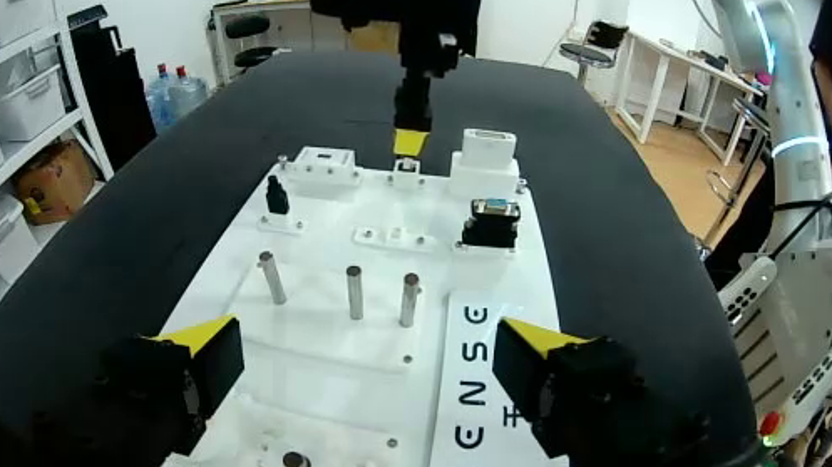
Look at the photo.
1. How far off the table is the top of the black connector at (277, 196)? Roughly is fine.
4 centimetres
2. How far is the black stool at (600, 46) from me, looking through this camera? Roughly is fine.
164 centimetres
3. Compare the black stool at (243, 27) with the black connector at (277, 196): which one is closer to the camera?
The black connector
